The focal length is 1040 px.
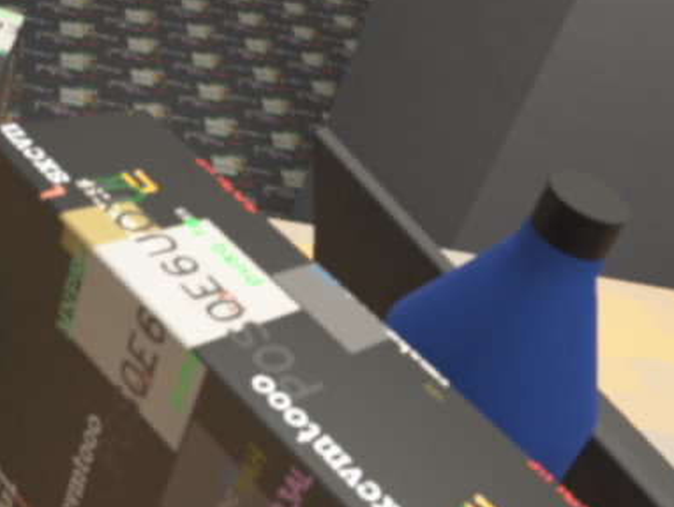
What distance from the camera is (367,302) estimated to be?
23.05 inches

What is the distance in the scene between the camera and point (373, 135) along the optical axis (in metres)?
1.68

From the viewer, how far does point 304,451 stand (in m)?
0.23

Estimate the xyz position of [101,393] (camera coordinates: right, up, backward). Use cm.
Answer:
(-6.2, -3.7, -27.5)

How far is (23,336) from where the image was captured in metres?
0.29

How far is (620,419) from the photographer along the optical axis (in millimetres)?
778

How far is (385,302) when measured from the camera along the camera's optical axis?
0.56 meters

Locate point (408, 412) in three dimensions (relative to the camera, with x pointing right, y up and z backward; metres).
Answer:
(0.017, -0.039, -0.253)

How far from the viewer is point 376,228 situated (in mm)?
539

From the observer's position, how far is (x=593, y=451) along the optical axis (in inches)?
17.10

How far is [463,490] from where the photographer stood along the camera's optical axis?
237 millimetres
